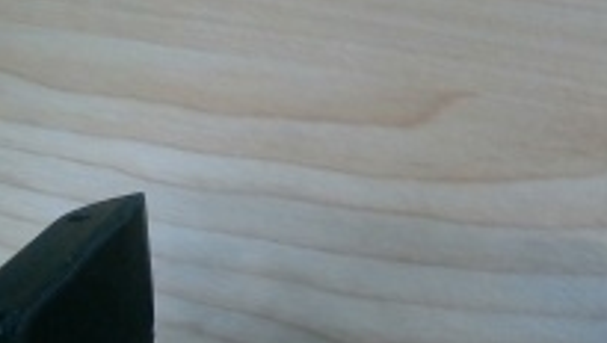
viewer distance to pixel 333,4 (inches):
6.8
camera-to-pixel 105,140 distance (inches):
5.9
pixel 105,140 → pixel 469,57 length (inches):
3.5
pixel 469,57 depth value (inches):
6.2
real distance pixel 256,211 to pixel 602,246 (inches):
2.8
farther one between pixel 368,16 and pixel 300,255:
pixel 368,16
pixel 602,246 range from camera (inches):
4.9
